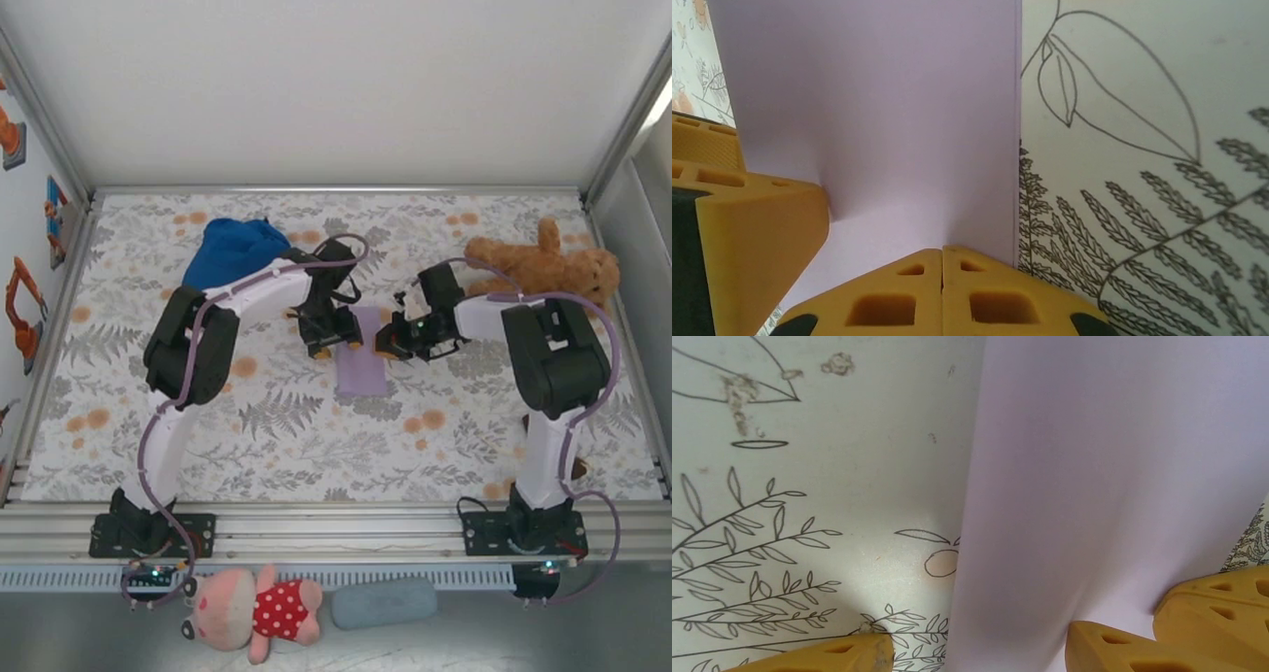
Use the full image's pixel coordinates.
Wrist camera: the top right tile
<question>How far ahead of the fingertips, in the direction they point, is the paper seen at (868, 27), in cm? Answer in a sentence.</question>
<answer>The remaining forward travel before the fingers are even with the paper seen at (868, 27) is 1.6 cm.</answer>
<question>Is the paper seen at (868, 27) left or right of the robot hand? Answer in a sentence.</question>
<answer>With respect to the fingers, the paper seen at (868, 27) is located on the left.</answer>
